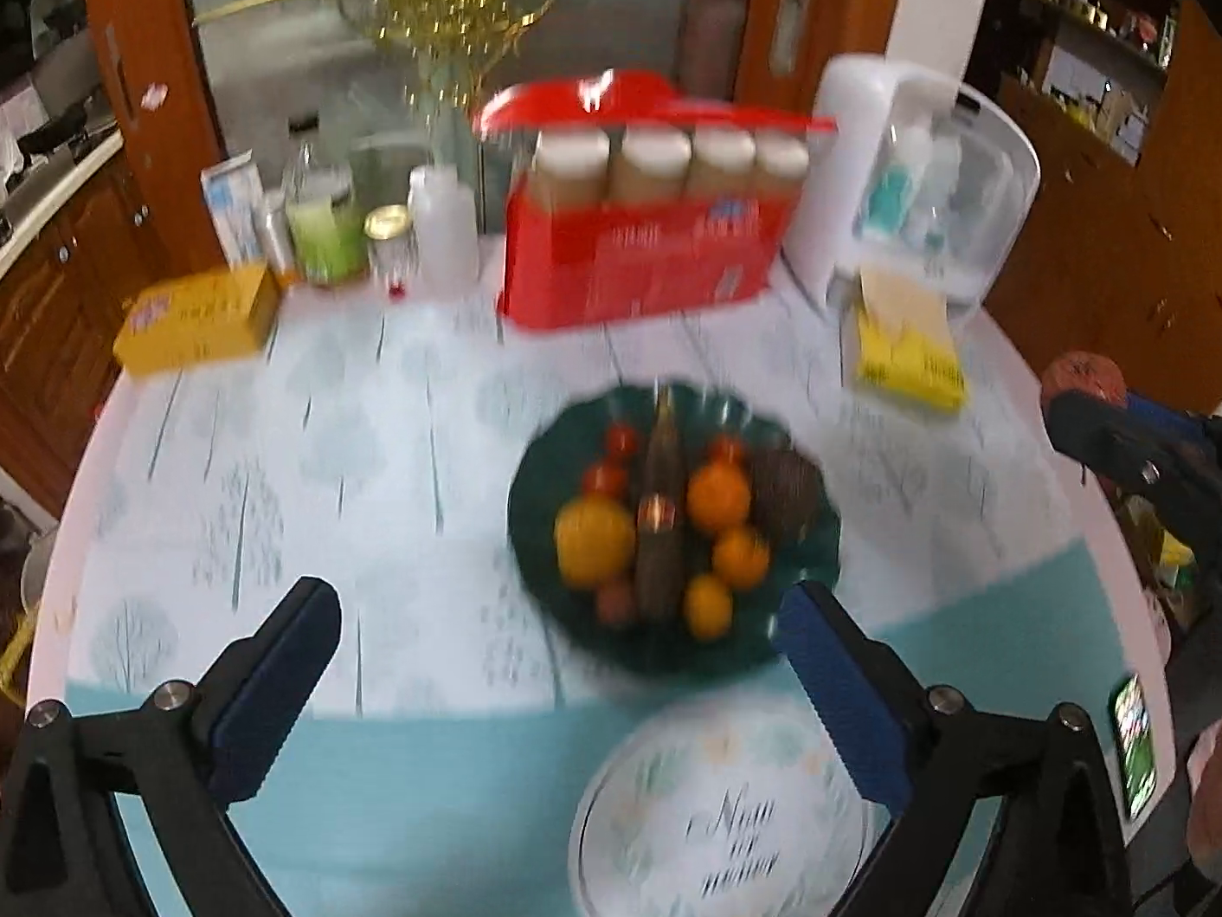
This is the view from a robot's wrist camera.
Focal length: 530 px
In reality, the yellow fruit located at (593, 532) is 5.0 centimeters wide.
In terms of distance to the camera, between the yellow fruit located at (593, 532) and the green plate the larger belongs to the green plate.
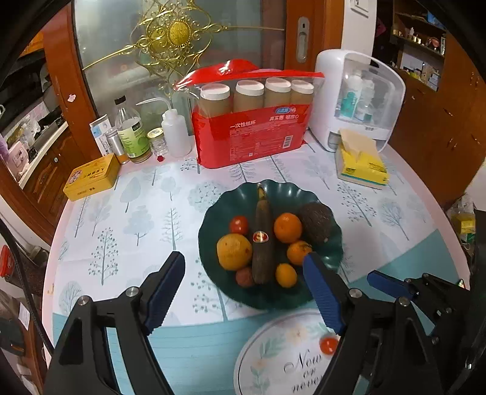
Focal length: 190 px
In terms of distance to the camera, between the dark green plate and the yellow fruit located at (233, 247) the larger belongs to the dark green plate.
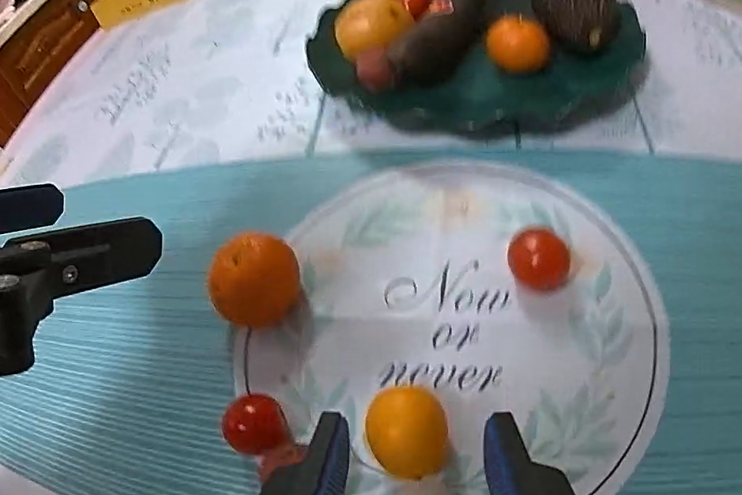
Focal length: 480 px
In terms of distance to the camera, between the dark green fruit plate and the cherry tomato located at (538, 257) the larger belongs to the dark green fruit plate.
